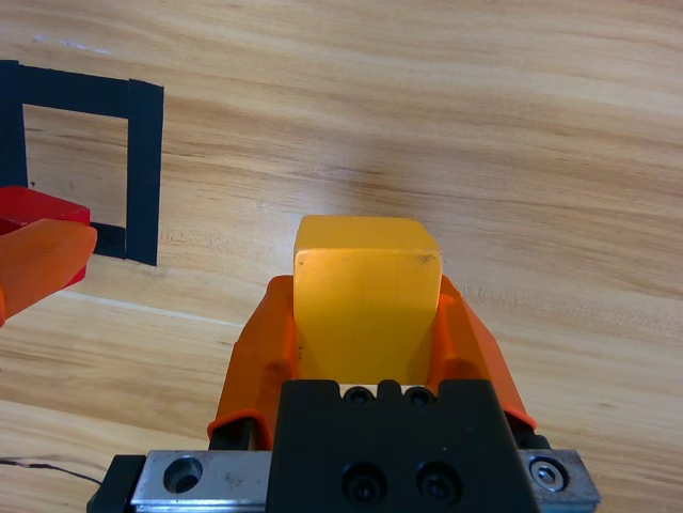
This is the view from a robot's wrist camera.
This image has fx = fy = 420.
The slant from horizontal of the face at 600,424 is 0°.
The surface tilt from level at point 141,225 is 0°.
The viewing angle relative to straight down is 16°.
